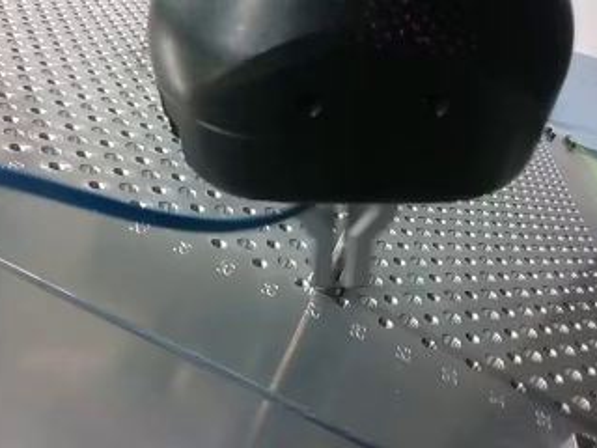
1. For the log: distance between point x=111, y=292 and point x=428, y=266? (Unit: cm) Digits only.
17.1
2. Where along the depth axis is point x=15, y=210, counting from the camera? (Unit: cm) Digits only.
21.7
3. Estimate how far point x=27, y=238 lies from point x=394, y=404 in the physical scene. (Unit: cm) Digits only.
14.4
4. Is point x=575, y=99 set back farther from the camera than point x=111, y=292?
Yes
5. How far is point x=575, y=99 to point x=15, y=210? (Unit: cm) Digits only.
98.3
6. Need depth of point x=27, y=238 from the camera. (Unit: cm) Digits only.
20.5
